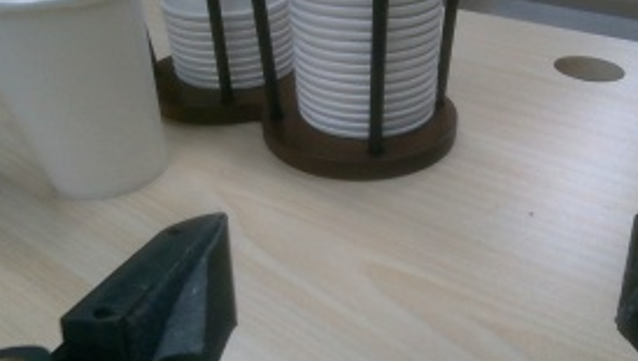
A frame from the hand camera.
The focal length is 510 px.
Q: Compared with the cup at (61, 78), is the spot at (457, 103) farther from the camera? (yes/no)
A: Yes
Q: I need to know which is nearer the camera, the spot at (585, 327) or the spot at (473, 164).
A: spot at (585, 327)
Q: How far away from the viewer does the spot at (268, 278) sit? [millimetres]
A: 192
Q: Can you tell how far the spot at (66, 224) is from the camera? [millimetres]
A: 230
Q: So how far away from us is the spot at (629, 185) in this picture? [millimetres]
A: 226
Q: What's the as-the-crow-flies distance from the cup at (61, 78) to the spot at (187, 203)? [millimetres]
A: 70
